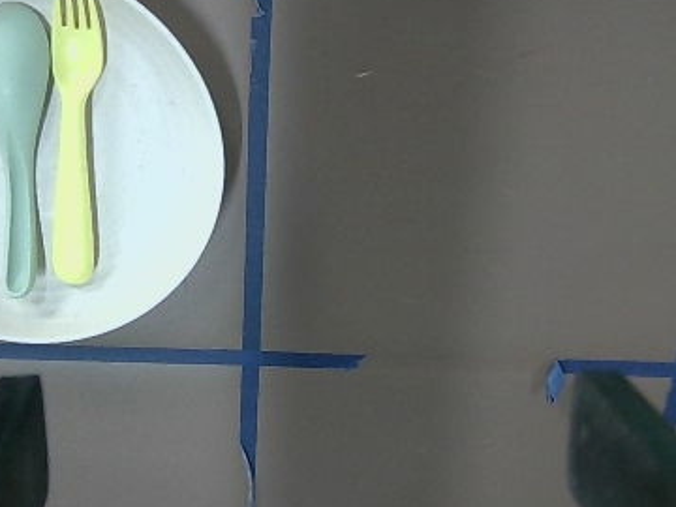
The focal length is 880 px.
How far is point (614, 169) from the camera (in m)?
0.442
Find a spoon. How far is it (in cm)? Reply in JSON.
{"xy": [12, 40], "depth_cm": 41.0}
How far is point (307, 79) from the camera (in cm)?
43.0
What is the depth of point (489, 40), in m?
0.420
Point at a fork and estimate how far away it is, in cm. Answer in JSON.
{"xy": [79, 46], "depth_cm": 41.1}
